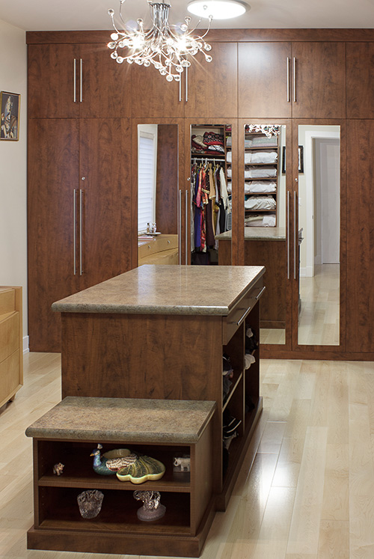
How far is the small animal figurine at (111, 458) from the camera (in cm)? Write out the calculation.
Edges: (90, 454), (133, 462)
Physical span ≈ 16.3 cm
Apparent span = √((133 - 90)² + (462 - 454)²) = 44 px
Focal length ≈ 660 px
Depth = focal length × physical span / apparent span = 660 × 16.3 / 44 = 244.5 cm
